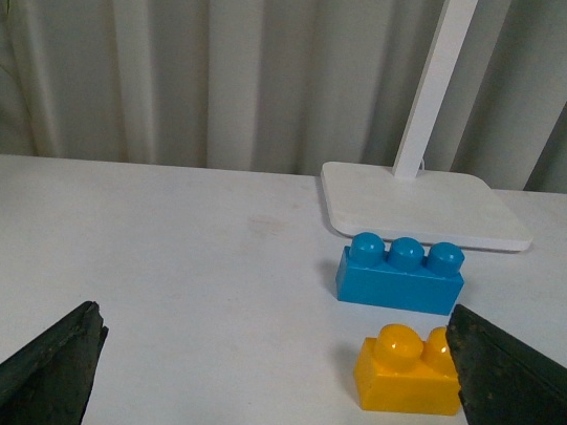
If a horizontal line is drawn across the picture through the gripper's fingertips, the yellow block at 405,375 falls below it.
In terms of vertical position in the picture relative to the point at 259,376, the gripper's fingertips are further up.
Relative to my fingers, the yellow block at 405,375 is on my right.
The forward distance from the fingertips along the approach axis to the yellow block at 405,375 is 100 millimetres.
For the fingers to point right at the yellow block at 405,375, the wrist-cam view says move down.
